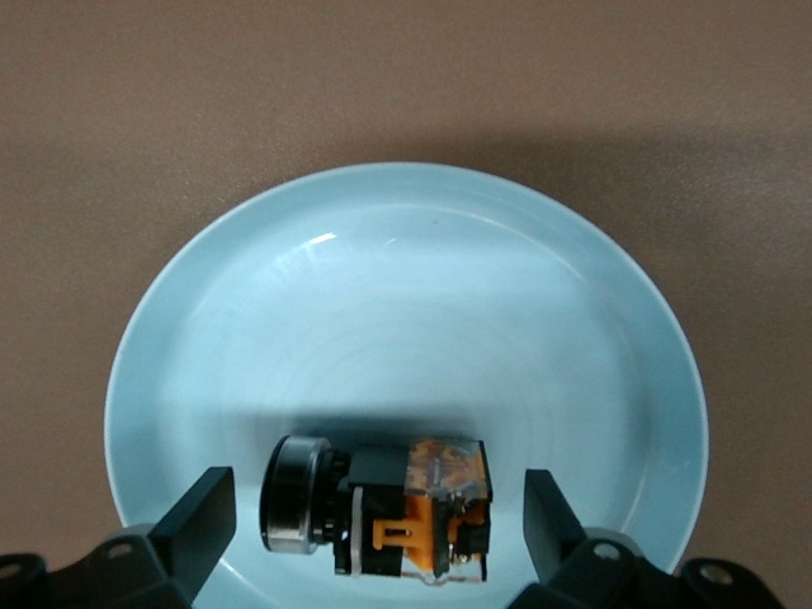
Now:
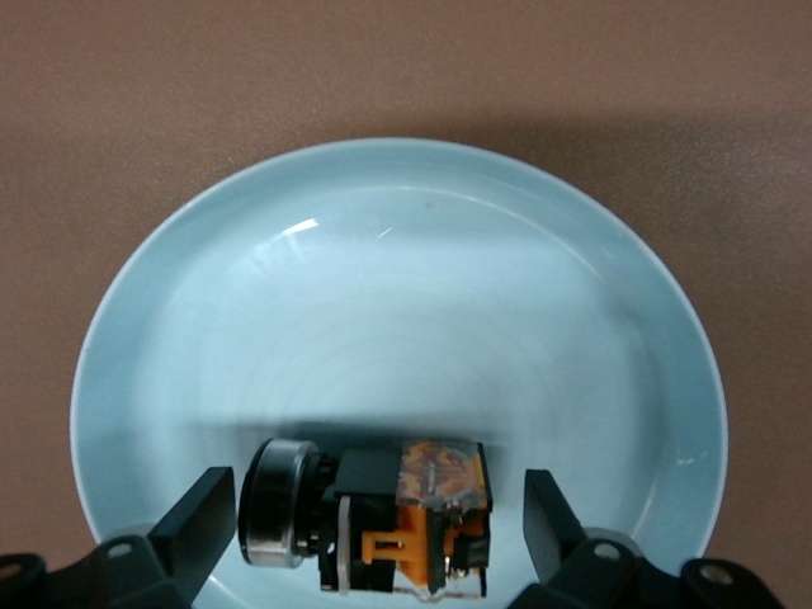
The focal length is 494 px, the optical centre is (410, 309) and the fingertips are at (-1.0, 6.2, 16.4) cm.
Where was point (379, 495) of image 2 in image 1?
[389, 486]
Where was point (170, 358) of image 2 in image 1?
[196, 360]
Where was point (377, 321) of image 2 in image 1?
[387, 327]
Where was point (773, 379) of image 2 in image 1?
[752, 384]
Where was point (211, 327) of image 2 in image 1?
[234, 332]
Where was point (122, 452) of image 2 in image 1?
[148, 445]
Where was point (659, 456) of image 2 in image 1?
[646, 454]
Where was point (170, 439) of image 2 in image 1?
[193, 434]
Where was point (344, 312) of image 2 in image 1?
[356, 318]
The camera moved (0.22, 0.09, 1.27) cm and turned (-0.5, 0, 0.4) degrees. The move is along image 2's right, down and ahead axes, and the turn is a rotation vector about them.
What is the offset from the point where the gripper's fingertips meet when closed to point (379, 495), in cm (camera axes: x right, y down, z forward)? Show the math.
Same point in image 1: (389, 486)
Lens distortion: small
Corrected for the turn = (389, 486) rotated by (0.5, 0, -0.4) degrees = (390, 481)
Shift in y = 481 - 495 = -14 px
Pixels from centre = 481 - 309 = 172 px
Depth = (focal length * move down - pixels from centre * move ahead) / shift = (494 * 0.09 - 172 * 1.27) / (-14) = (44.46 - 218.44) / (-14) = -173.98 / (-14) = 12.4 cm
Right of the camera = (x - centre x) * depth / focal length = (379 - 410) * 12.4 / 494 = -0.8 cm
Down from the camera = (y - centre y) * depth / focal length = (495 - 309) * 12.4 / 494 = 4.7 cm
From the fingertips = (right, down, depth) - fingertips = (-0.8, 4.7, 12.4) - (-1.0, 6.2, 16.4) = (0.2, -1.5, -4.0) cm
Between the fingers? no
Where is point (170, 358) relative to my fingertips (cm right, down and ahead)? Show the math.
Same point in image 1: (196, 360)
Lens distortion: small
Corrected for the turn = (196, 360) rotated by (0.5, 0, -0.4) degrees = (197, 357)
Shift in x = 197 - 170 = 27 px
Pixels from centre = 197 - 410 = -213 px
Depth = (focal length * move right - pixels from centre * move ahead) / shift = (494 * 0.22 - (-213) * 1.27) / 27 = (108.68 - (-270.51)) / 27 = 379.19 / 27 = 14.0 cm
Right of the camera = (x - centre x) * depth / focal length = (170 - 410) * 14.0 / 494 = -6.8 cm
Down from the camera = (y - centre y) * depth / focal length = (358 - 309) * 14.0 / 494 = 1.4 cm
From the fingertips = (right, down, depth) - fingertips = (-6.8, 1.4, 14.0) - (-1.0, 6.2, 16.4) = (-5.8, -4.8, -2.4) cm
Between the fingers? no
